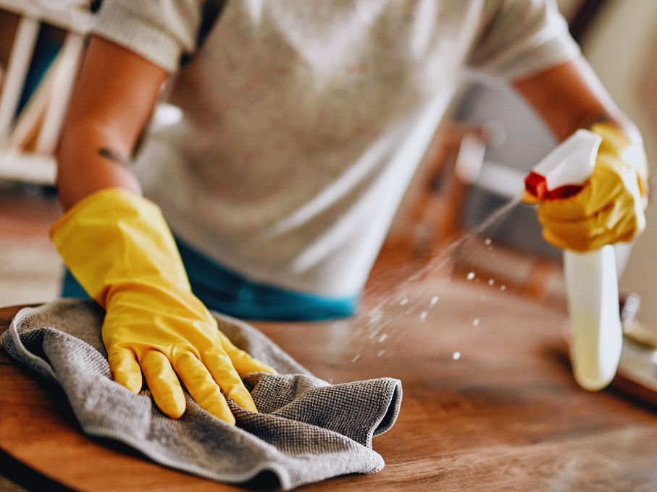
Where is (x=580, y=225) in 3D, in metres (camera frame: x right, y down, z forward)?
(0.31, -0.03, 0.75)

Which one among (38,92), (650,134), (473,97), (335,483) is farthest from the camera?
(473,97)

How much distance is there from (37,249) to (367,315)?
183cm

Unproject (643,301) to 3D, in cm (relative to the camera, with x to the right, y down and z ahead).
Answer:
(162, 29, 316)

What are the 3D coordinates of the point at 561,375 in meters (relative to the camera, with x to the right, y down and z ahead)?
(0.40, 0.22, 1.05)

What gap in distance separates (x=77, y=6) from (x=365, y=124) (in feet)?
6.99

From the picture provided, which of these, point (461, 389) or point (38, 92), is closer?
point (461, 389)

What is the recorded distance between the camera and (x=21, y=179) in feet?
9.13

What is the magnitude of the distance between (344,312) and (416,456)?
538 mm

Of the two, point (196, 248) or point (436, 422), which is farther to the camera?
point (196, 248)

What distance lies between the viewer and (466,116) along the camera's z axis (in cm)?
419

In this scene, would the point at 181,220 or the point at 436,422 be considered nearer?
the point at 436,422

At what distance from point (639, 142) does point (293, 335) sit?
0.64 meters

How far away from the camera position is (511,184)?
133 inches

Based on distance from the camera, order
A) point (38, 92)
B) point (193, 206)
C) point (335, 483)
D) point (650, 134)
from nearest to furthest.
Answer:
point (335, 483), point (193, 206), point (38, 92), point (650, 134)

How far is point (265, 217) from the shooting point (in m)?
1.01

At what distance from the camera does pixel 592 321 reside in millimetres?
798

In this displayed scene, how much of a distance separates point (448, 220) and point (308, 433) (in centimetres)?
291

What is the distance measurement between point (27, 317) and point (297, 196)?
521mm

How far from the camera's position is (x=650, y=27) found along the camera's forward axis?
3.21 metres

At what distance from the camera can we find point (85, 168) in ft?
2.45

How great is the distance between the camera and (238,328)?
696 millimetres

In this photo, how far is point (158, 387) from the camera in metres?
0.51
